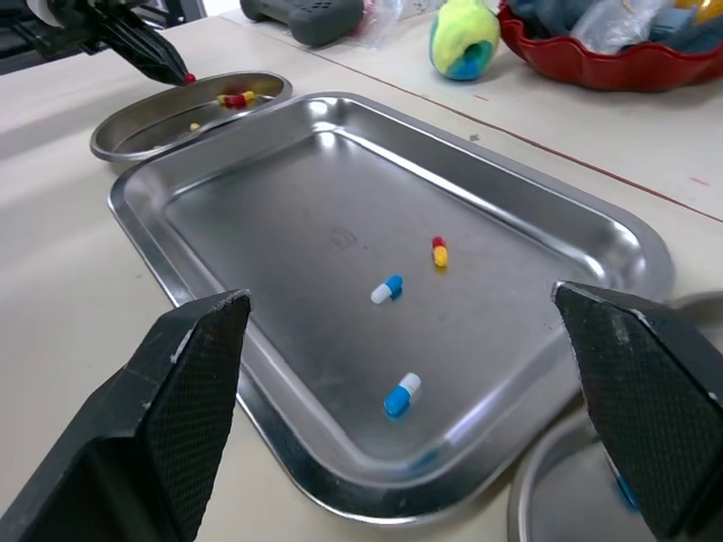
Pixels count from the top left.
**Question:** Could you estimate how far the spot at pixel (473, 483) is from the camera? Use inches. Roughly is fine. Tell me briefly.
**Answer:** In this image, the depth of the spot at pixel (473, 483) is roughly 6 inches.

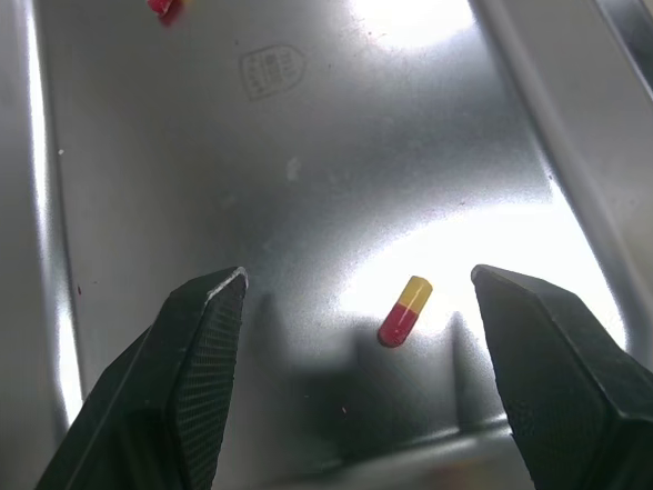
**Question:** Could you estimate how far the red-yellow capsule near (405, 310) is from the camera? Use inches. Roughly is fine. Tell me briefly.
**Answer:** In this image, the depth of the red-yellow capsule near (405, 310) is roughly 5 inches.

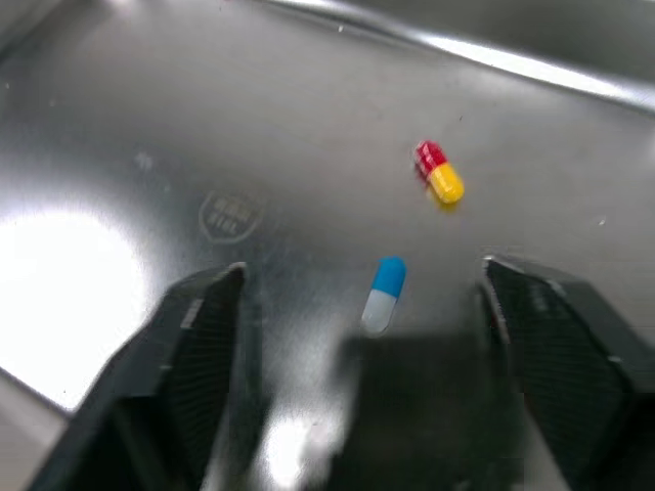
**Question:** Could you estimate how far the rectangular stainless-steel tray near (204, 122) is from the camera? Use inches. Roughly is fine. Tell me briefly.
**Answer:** In this image, the depth of the rectangular stainless-steel tray near (204, 122) is roughly 6 inches.

